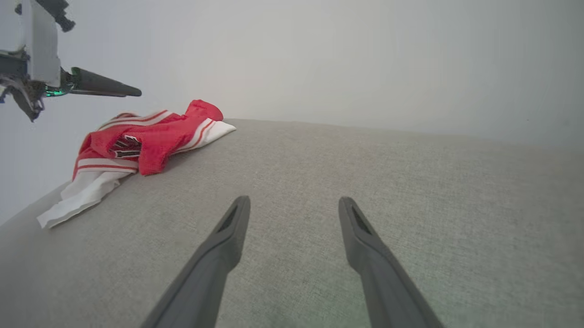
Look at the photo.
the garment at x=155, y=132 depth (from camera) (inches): 12.5
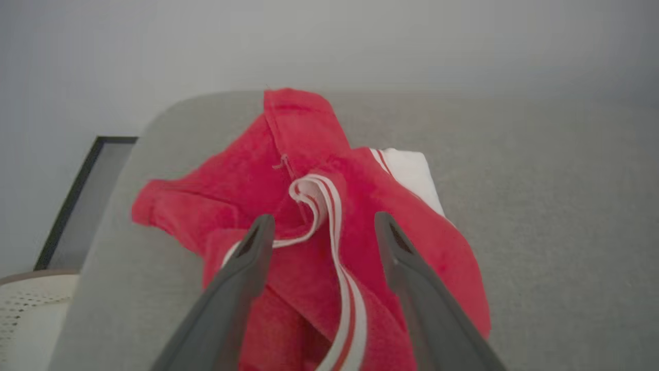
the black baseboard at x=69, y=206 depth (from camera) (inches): 26.5
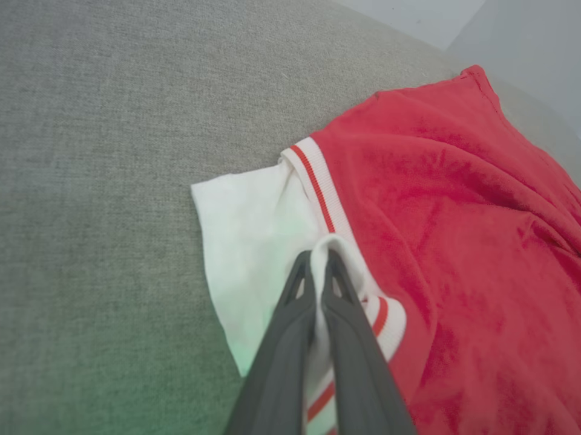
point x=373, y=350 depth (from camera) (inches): 2.5
